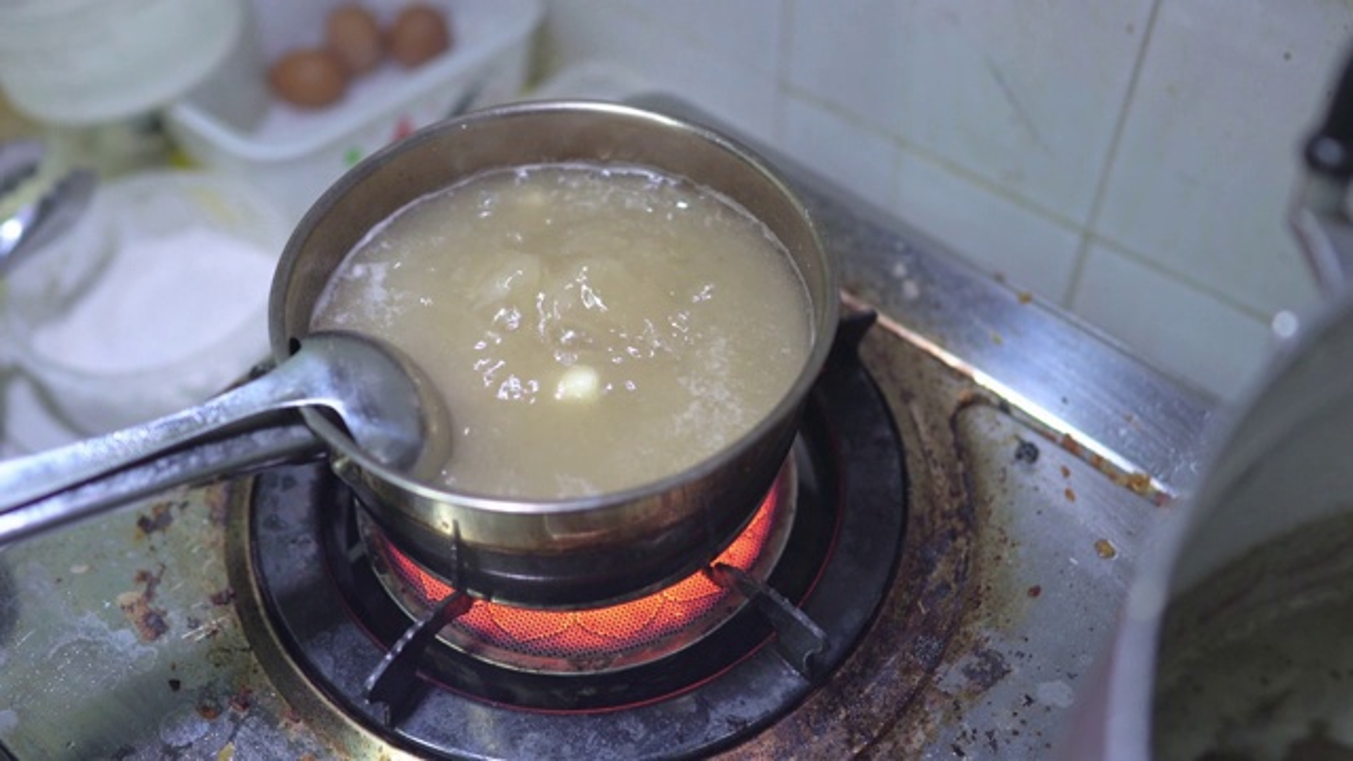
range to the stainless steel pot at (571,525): 53 centimetres.
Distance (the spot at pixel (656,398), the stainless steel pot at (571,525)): 8 centimetres.
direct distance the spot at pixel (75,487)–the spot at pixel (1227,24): 42 centimetres.
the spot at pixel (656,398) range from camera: 59 centimetres.
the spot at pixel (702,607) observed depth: 60 centimetres.
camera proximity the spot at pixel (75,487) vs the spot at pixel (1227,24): The spot at pixel (75,487).
